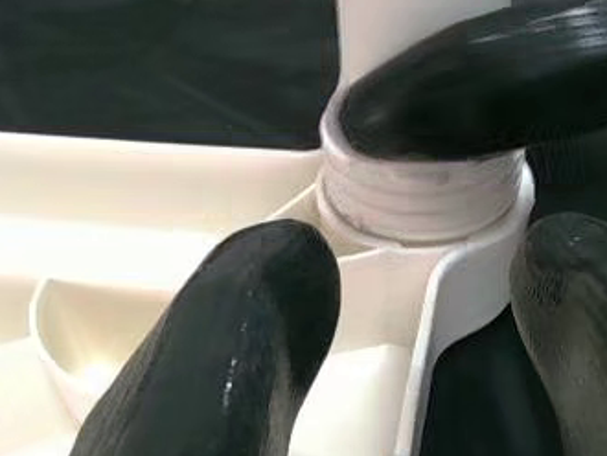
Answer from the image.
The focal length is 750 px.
Prompt: Find the depth of pixel (171, 91). Use cm.
Response: 26.9 cm

Prompt: From the camera's point of view, is pixel (376, 78) more than 30 cm away?
Response: No

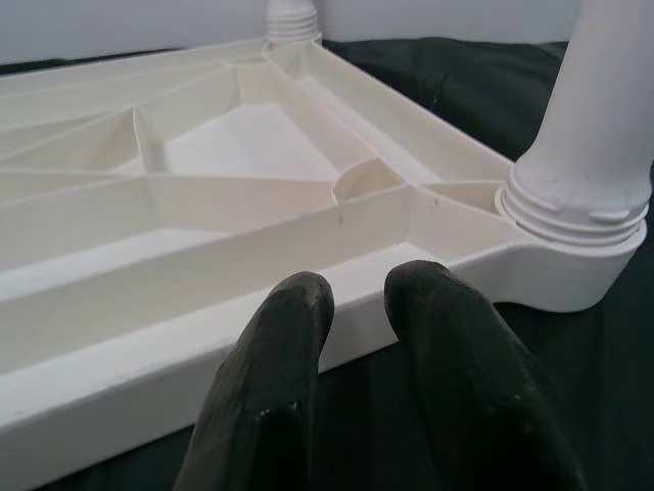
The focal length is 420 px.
Prompt: Find the depth of pixel (254, 232). Use cm.
Response: 15.3 cm

Prompt: From the camera's point of view, is pixel (290, 47) more than 80 cm away?
Response: No

